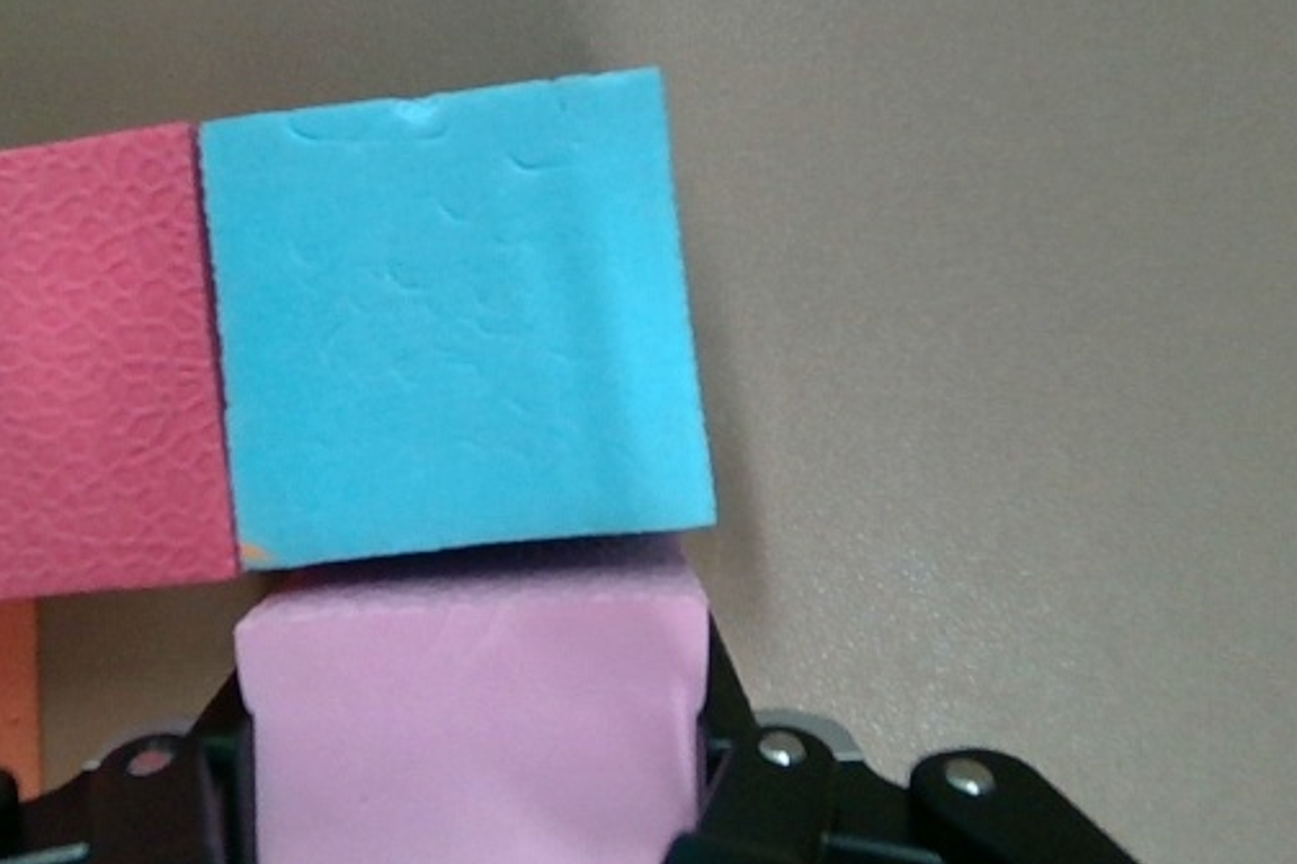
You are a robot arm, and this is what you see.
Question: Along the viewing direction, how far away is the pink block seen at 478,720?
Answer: 11.9 cm

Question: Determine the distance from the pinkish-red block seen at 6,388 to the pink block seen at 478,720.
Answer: 7.5 cm

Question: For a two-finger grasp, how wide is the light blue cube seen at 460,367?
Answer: 5.9 cm

